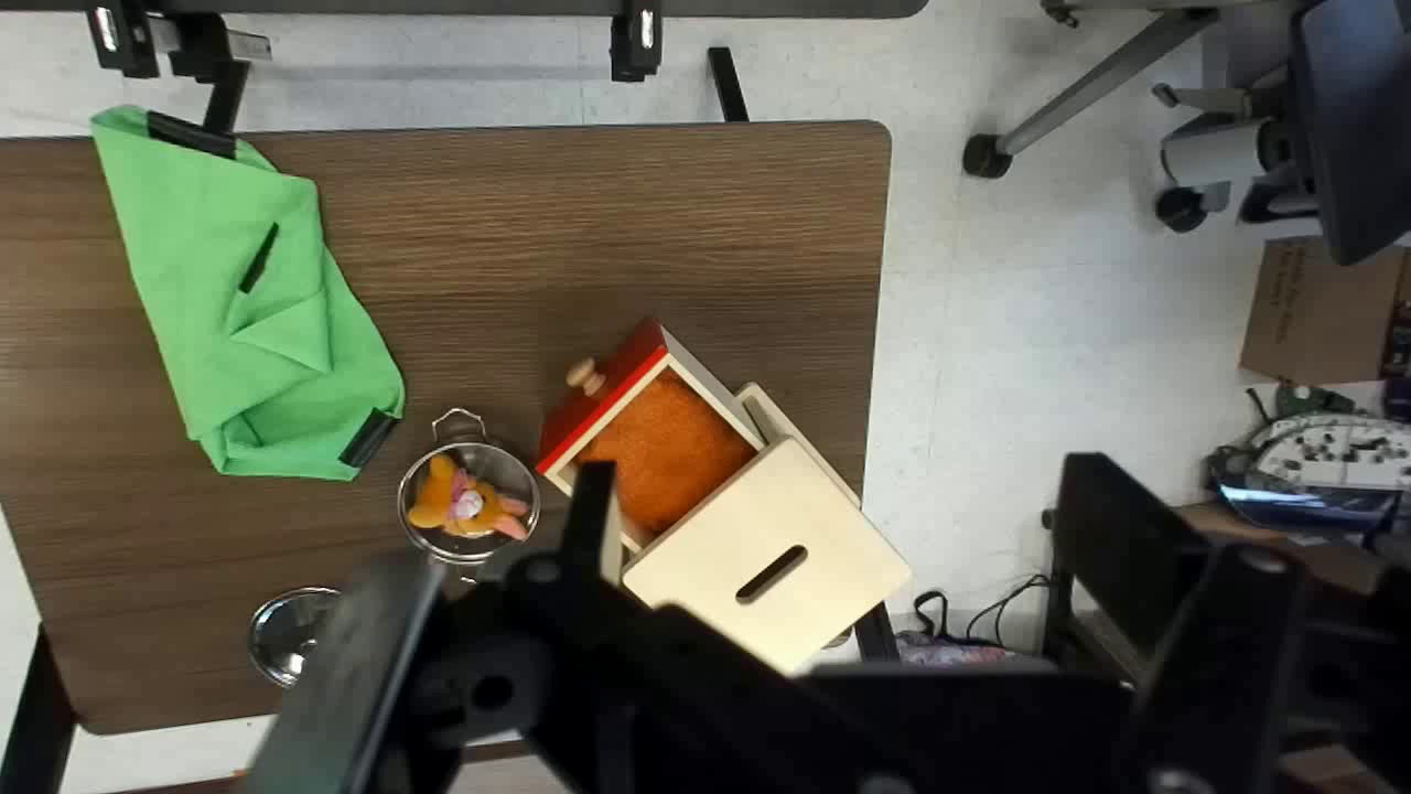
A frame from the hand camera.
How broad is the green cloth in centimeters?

11.9

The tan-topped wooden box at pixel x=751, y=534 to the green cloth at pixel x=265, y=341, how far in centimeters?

33.5

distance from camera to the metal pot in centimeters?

58.6

